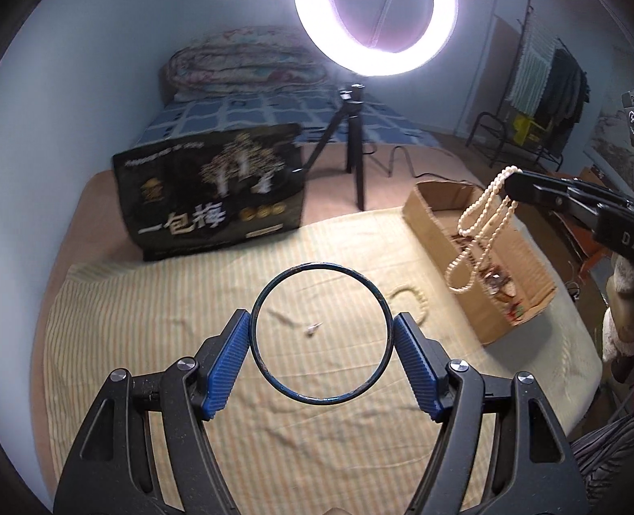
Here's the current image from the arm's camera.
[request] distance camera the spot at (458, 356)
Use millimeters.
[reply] 247mm
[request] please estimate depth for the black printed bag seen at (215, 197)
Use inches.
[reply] 10.7in
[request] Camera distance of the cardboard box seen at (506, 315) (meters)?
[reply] 0.213m
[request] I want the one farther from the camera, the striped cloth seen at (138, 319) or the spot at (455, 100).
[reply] the spot at (455, 100)
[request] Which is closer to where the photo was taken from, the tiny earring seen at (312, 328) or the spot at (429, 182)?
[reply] the tiny earring seen at (312, 328)
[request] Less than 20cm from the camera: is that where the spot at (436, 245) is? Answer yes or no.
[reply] no
